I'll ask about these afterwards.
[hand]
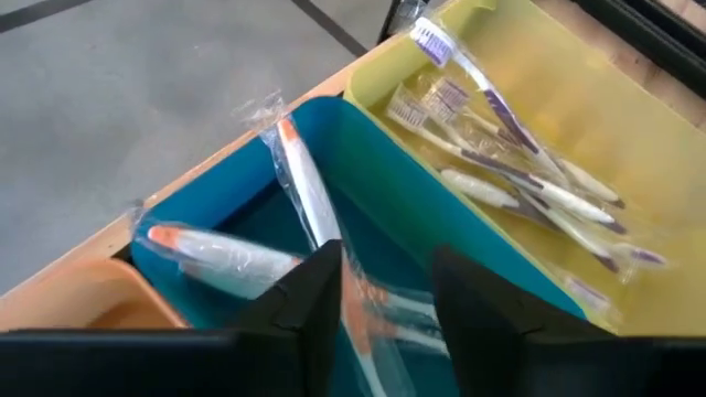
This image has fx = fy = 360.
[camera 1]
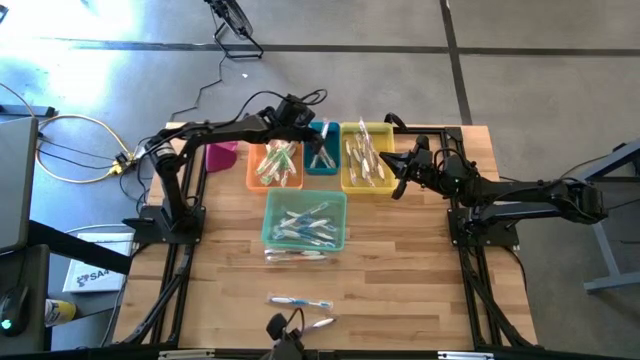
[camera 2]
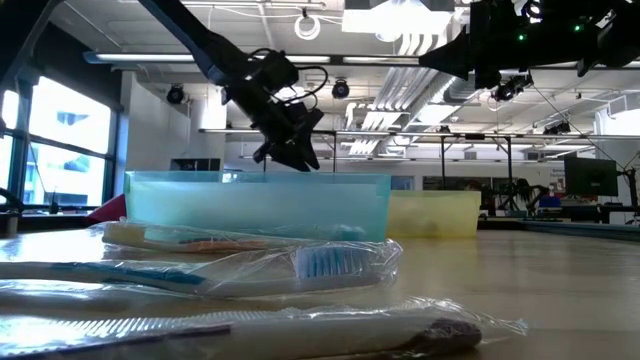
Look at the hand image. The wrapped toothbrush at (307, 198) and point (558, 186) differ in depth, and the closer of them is the wrapped toothbrush at (307, 198).
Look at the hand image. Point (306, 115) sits 19.1 cm from the camera.
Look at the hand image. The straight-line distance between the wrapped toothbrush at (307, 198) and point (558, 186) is 17.9 cm.
